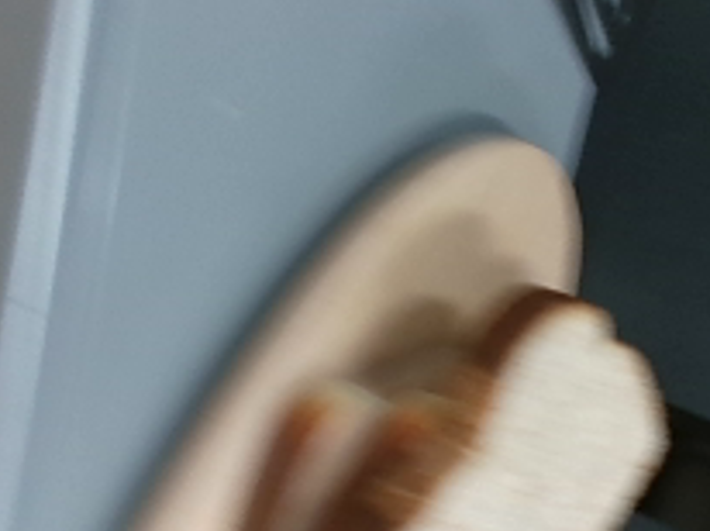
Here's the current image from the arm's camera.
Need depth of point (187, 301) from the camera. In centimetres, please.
About 21.6cm.
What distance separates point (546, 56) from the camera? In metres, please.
About 0.292m.
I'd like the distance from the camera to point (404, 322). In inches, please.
About 9.7in.
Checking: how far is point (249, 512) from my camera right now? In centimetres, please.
About 21.8cm.
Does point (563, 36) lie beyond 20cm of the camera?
Yes.
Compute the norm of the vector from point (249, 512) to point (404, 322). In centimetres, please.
About 5.8cm.
